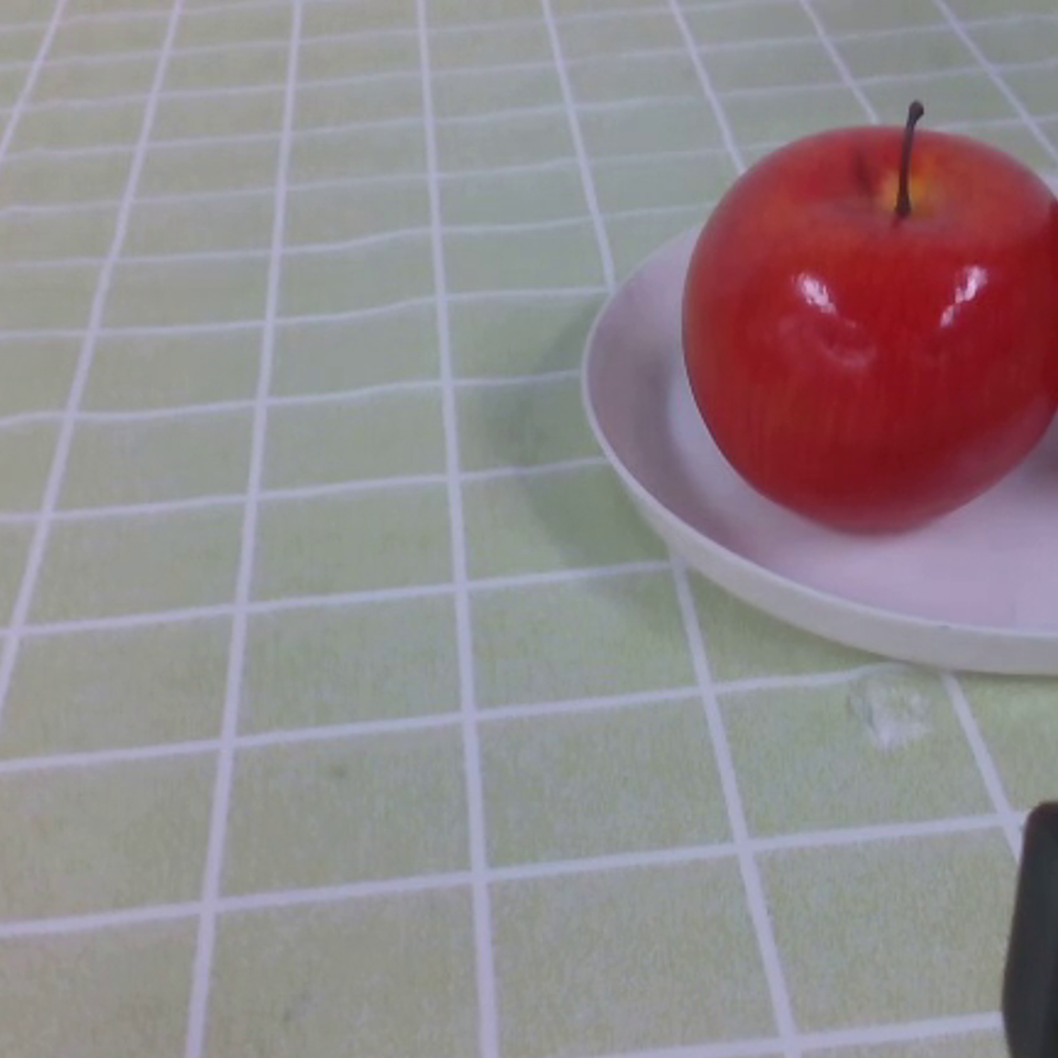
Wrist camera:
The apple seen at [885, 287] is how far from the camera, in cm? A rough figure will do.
That's 28 cm.
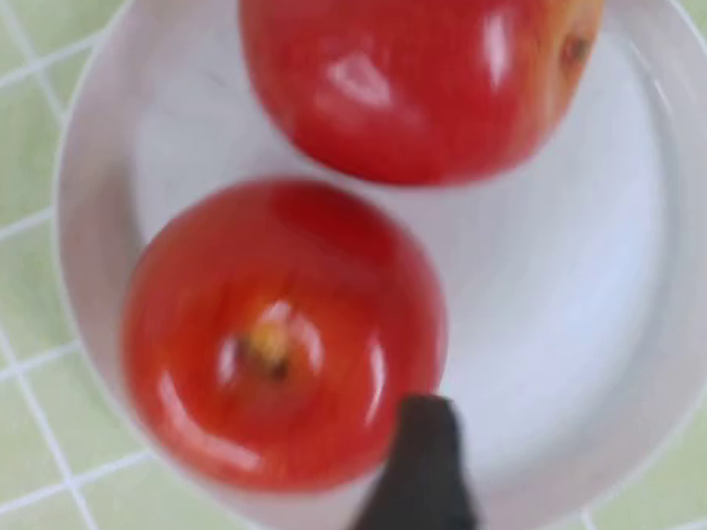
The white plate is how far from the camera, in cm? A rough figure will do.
That's 27 cm.
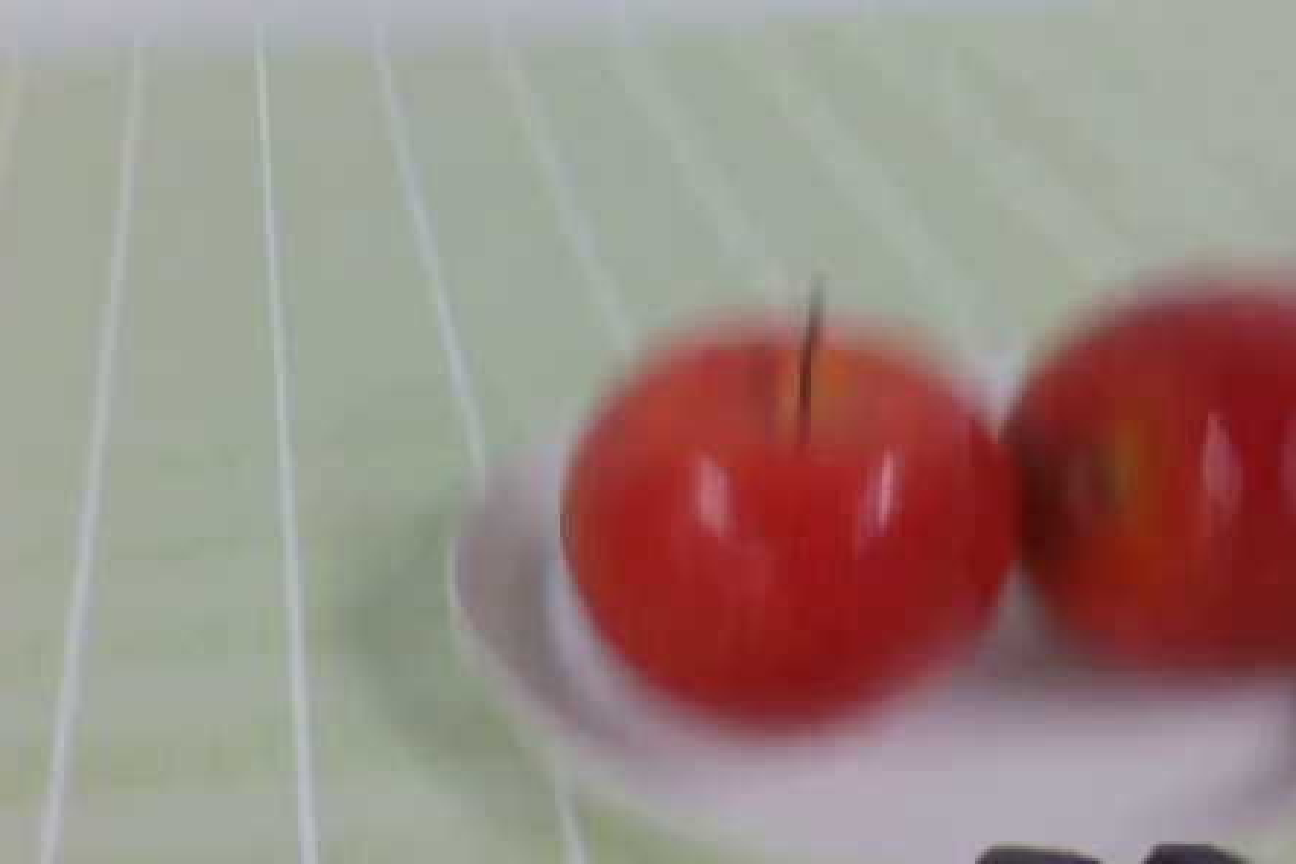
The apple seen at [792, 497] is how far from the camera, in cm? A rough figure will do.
That's 29 cm.
